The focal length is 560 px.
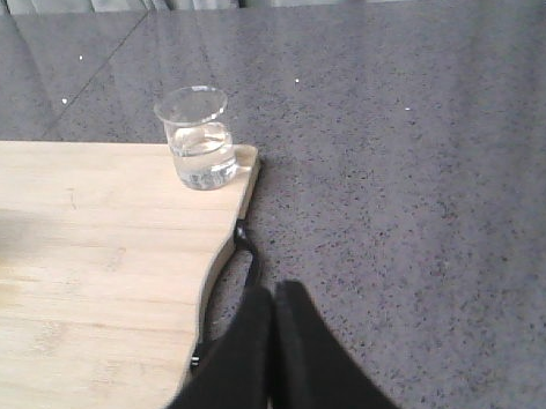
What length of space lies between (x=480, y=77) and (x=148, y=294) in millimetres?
355

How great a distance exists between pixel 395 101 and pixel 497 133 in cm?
9.3

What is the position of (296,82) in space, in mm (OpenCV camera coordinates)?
(23, -117, 537)

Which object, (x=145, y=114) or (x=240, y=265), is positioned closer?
(x=240, y=265)

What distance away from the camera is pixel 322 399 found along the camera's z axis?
0.07m

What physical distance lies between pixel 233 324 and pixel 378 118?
0.40m

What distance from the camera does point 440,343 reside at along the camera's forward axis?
0.31m

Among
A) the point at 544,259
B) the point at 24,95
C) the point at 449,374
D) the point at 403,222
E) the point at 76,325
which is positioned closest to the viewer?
the point at 449,374

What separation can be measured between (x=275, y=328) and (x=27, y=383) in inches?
9.75

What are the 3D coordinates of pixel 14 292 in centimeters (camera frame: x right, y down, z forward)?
(-15.4, 5.2, 34.6)

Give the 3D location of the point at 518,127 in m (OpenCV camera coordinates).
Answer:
(0.194, -0.061, 0.445)

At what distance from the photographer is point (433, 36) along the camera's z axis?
57.9 cm

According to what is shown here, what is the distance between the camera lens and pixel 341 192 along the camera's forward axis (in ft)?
1.34

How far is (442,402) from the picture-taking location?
0.935 ft

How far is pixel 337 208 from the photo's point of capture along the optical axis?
0.40m

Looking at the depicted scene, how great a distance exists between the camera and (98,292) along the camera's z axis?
339 mm

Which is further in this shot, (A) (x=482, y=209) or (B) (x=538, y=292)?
(A) (x=482, y=209)

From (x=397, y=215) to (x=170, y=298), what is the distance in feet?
0.53

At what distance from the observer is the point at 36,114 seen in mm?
541

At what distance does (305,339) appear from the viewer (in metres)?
0.09

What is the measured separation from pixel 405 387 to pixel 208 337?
0.11m

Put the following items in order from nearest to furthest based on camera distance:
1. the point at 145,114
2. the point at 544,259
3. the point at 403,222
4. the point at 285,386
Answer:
the point at 285,386 < the point at 544,259 < the point at 403,222 < the point at 145,114

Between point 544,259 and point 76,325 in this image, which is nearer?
point 76,325
